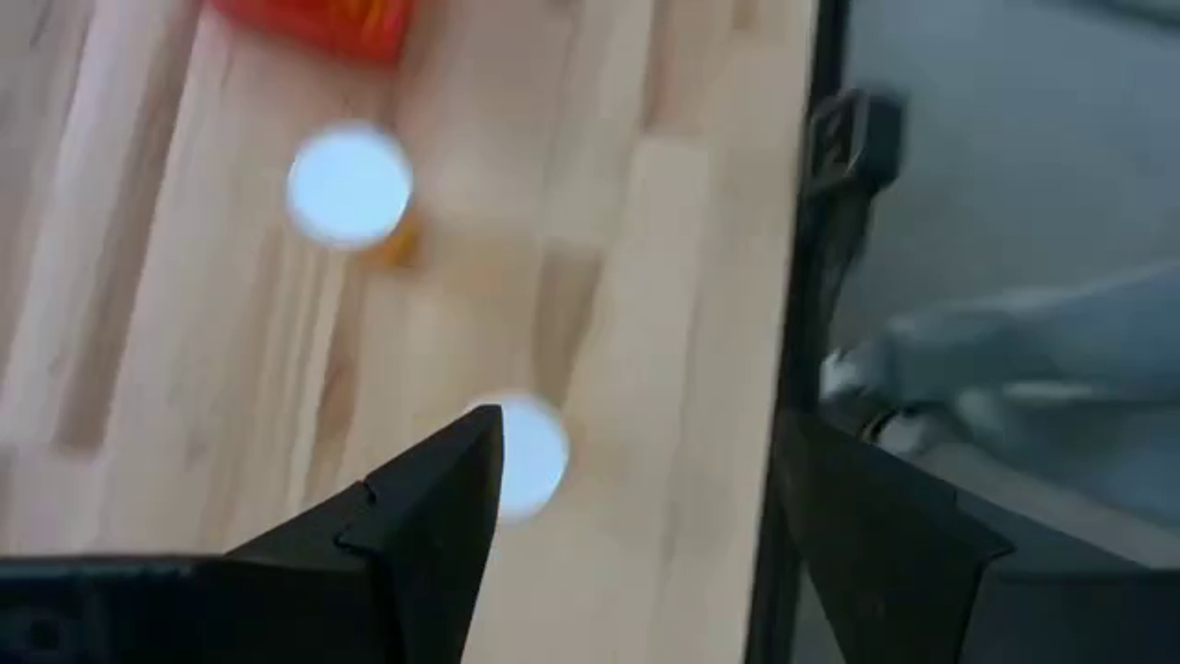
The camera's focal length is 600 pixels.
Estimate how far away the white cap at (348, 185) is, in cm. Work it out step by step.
True size ≈ 4.5 cm
Opposite edges: (295, 158), (402, 212)
Apparent size = √((402 − 295)² + (212 − 158)²) = 120 px
Distance = focal length × true size ÷ apparent size = 600 × 4.5 ÷ 120 = 22.5 cm
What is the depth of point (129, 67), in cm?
27.7
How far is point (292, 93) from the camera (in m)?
0.289
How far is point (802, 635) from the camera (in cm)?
31.2
